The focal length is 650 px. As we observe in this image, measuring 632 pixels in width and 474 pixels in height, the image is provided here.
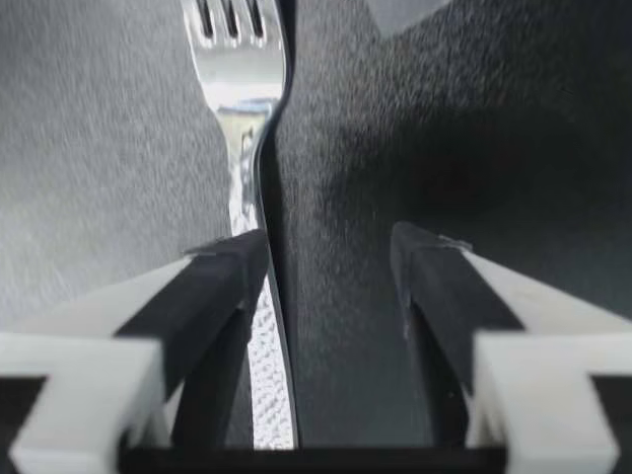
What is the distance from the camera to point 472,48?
14.8 centimetres

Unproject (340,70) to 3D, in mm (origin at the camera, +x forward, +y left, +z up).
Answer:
(159, -6, 41)

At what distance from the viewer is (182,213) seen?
188 mm

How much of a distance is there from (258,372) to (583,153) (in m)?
0.113

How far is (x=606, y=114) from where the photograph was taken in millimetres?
146

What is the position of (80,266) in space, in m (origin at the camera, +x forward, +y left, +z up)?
(0.207, 0.076, -0.010)

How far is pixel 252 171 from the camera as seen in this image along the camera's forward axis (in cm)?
17.5

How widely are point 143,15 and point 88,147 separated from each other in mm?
43

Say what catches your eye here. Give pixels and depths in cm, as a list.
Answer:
- fork [243,113]: 17.0 cm

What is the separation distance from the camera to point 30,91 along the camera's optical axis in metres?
0.187

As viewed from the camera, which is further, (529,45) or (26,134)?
(26,134)

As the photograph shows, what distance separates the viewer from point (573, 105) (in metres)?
0.147

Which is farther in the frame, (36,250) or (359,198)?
(36,250)

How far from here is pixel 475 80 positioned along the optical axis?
0.151 m

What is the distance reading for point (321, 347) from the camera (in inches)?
7.59

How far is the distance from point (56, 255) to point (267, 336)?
0.075 meters

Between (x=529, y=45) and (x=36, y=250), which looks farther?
(x=36, y=250)

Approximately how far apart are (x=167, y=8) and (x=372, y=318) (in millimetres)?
99
